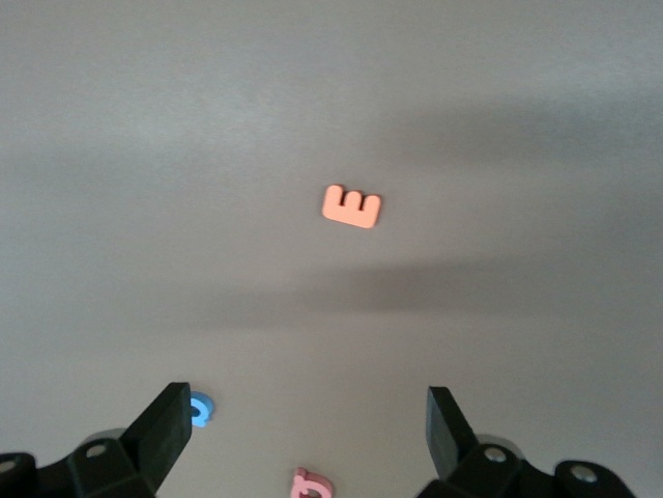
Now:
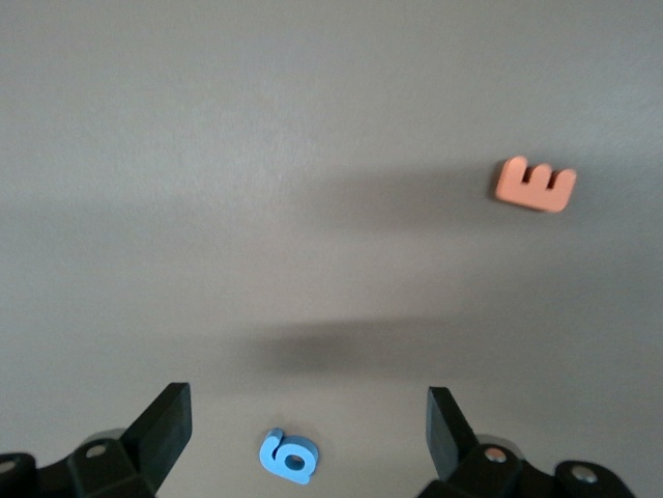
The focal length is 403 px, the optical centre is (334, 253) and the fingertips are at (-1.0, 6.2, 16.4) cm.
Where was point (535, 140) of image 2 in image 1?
[350, 171]
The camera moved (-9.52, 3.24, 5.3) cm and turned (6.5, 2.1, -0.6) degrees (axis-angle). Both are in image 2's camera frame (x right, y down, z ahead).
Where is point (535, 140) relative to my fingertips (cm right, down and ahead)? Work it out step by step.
Same point in image 1: (350, 171)
Lens distortion: small
Without the rotation = (350, 171) rotated by (-6.5, -2.1, 0.6) degrees = (336, 218)
Shift in x = 336 - 535 = -199 px
Pixels from centre = 336 - 334 = 2 px
Depth = (focal length × move right - pixels from centre × move ahead) / shift = (403 × (-9.52) - 2 × 5.3) / (-199) = (-3836.56 - 10.6) / (-199) = -3847.16 / (-199) = 19.3 cm
Right of the camera = (x - centre x) × depth / focal length = (535 - 334) × 19.3 / 403 = 9.6 cm
Down from the camera = (y - centre y) × depth / focal length = (140 - 253) × 19.3 / 403 = -5.4 cm
From the fingertips = (right, down, depth) - fingertips = (9.6, -5.4, 19.3) - (-1.0, 6.2, 16.4) = (10.6, -11.6, 2.9) cm
Between the fingers? no
